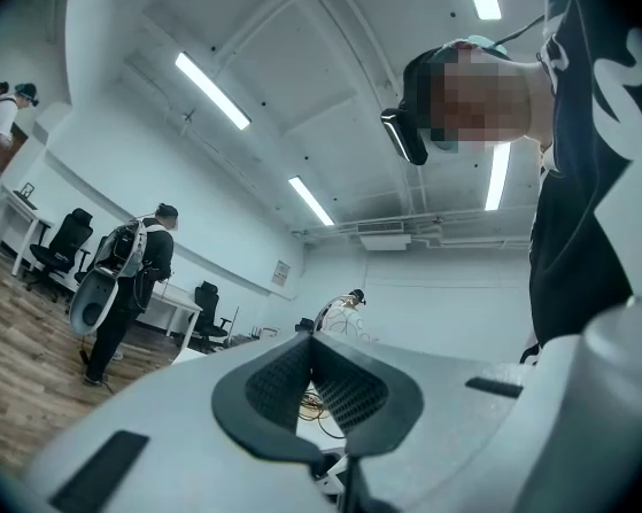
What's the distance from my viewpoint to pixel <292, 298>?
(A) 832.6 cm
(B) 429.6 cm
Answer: (B)
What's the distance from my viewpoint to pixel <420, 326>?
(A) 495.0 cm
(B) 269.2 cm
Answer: (B)
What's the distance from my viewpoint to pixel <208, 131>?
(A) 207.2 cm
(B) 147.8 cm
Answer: (A)
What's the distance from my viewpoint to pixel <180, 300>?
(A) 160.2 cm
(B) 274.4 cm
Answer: (A)
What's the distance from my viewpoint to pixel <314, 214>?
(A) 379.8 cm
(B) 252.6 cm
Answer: (A)
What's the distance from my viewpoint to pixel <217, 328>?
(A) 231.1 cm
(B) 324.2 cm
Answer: (A)
